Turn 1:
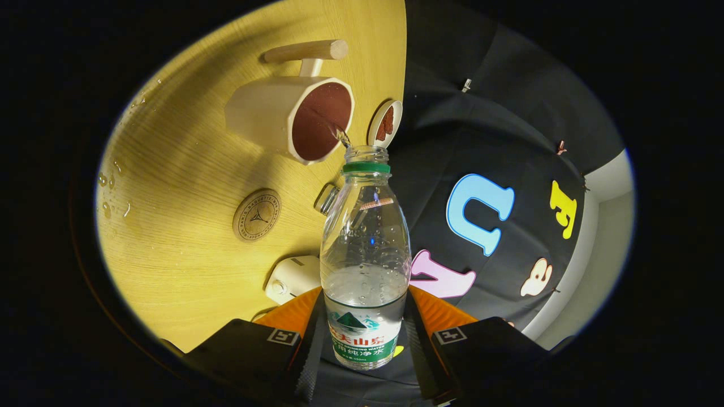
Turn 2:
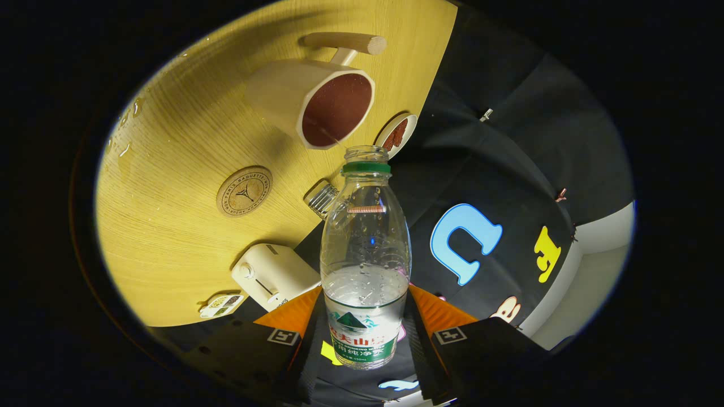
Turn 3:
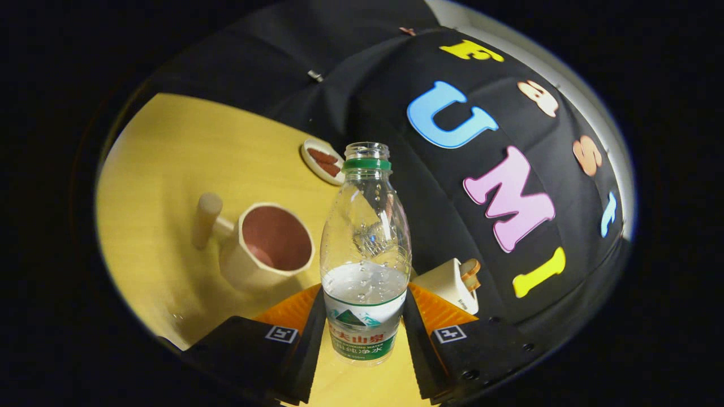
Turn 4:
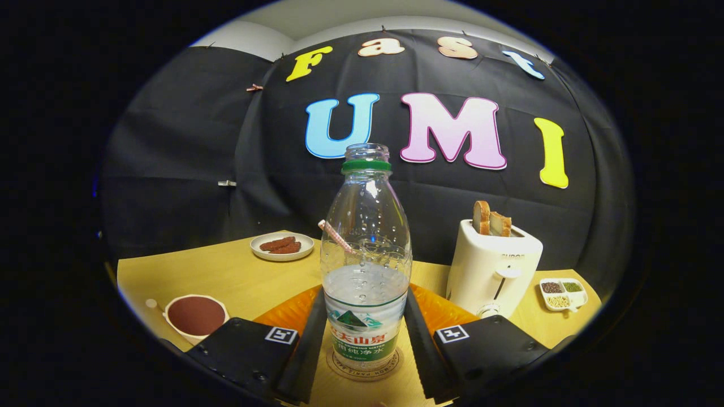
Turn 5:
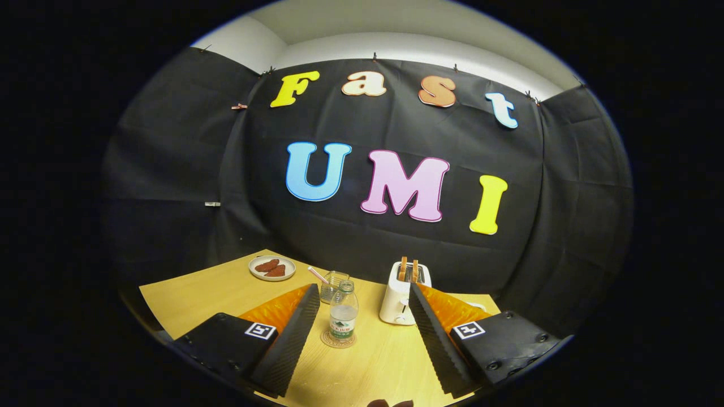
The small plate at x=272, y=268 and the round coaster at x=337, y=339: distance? 47.5 centimeters.
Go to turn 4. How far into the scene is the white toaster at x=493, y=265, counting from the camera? 17.3 centimeters.
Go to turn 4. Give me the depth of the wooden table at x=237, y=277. 31.2 centimeters.
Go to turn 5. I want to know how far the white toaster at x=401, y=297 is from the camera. 41.2 centimeters.
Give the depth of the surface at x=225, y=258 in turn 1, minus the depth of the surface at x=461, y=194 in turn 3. -38.8 centimeters.
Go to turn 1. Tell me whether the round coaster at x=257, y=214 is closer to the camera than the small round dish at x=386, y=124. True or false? True.
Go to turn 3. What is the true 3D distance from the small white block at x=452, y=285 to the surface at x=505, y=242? 41.4 centimeters.
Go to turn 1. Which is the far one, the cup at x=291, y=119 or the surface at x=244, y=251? The surface at x=244, y=251.
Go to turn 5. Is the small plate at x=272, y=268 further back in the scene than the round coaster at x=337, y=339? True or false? True.
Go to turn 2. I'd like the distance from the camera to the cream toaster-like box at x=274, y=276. 29.9 centimeters.
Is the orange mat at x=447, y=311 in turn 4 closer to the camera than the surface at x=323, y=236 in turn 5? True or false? True.
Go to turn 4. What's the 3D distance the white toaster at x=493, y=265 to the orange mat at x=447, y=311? 13.0 centimeters.
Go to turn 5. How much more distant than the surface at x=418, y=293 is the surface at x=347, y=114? 65.0 centimeters.
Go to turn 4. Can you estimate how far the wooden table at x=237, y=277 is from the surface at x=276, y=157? 66.1 centimeters.
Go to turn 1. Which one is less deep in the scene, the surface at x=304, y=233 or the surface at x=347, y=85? The surface at x=347, y=85.
